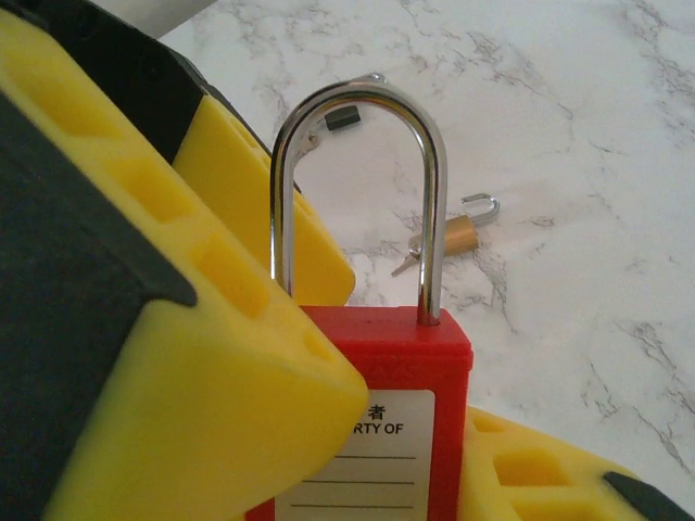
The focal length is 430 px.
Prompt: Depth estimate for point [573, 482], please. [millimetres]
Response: 61

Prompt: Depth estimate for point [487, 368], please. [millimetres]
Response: 247

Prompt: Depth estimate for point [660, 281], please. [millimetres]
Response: 244

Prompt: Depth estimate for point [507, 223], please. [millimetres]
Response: 285

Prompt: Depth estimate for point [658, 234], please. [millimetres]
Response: 256

